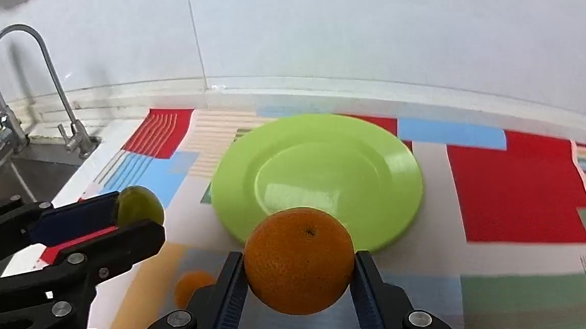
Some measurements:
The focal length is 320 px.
[request] Pretend the robot grabs the green fruit at (136, 202) and brings it to the green plate at (340, 166). Does the gripper carry it left or right in the frame?
[reply] right
[request] Seen from the wrist camera, is moving the large orange at (298, 255) toward the green fruit at (136, 202) a move to the right or to the left?
[reply] left
[request] Answer farther or closer: relative to the camera, which way must the green plate at (340, 166) move to reach the green fruit at (136, 202)?
[reply] closer
[request] Is the large orange at (298, 255) closer to the camera than the green plate at (340, 166)? Answer closer if so, farther if not.
[reply] closer
[request] From the large orange at (298, 255), which vertical direction in the image leads to the green fruit at (136, 202)? Say up or down.
[reply] up
[request] In this photo, which way must the green plate at (340, 166) travel vertically to reach the large orange at (298, 255): up or down?
[reply] down
